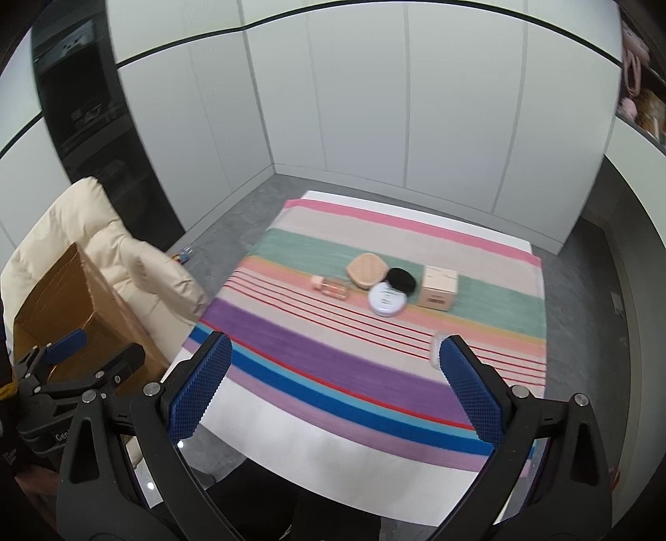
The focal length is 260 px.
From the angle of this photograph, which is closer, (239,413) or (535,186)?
(239,413)

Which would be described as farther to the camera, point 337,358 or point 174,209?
point 174,209

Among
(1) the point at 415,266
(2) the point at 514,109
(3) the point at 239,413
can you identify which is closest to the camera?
(3) the point at 239,413

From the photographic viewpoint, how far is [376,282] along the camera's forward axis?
1.320 ft

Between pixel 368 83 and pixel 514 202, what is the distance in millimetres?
863

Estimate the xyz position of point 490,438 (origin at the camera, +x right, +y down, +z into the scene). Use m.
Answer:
(0.050, 0.056, 0.056)

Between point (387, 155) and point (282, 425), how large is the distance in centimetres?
120.8

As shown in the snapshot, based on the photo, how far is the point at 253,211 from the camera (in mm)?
1395

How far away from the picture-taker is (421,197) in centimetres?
124.3

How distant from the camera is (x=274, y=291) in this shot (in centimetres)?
42.9

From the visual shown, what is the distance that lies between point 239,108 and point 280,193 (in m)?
0.58

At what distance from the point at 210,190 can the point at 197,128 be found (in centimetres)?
36.5

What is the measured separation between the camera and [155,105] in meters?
0.78

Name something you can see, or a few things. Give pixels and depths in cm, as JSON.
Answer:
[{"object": "striped cloth", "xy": [333, 366], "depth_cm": 33.3}, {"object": "tan oval case", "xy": [369, 269], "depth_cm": 42.1}, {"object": "black round puff", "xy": [402, 279], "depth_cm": 39.3}, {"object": "white round jar", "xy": [387, 300], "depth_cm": 37.8}, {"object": "small pink bottle", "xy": [331, 287], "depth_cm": 41.9}, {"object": "beige box", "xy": [440, 287], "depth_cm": 34.1}]

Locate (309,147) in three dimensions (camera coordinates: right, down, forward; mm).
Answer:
(-145, -669, 1381)

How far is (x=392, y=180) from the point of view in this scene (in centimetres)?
126.6

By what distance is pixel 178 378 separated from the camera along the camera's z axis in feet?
0.23

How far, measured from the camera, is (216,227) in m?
1.34
